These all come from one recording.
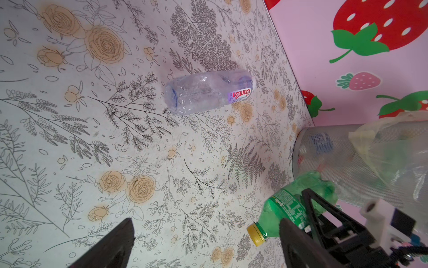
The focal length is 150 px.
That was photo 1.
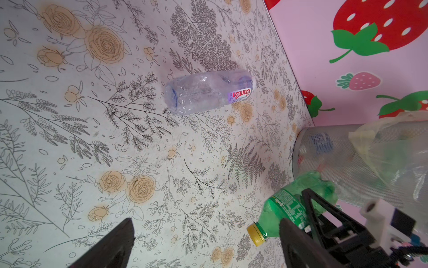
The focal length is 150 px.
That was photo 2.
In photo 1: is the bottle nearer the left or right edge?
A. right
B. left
A. right
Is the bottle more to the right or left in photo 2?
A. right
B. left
A. right
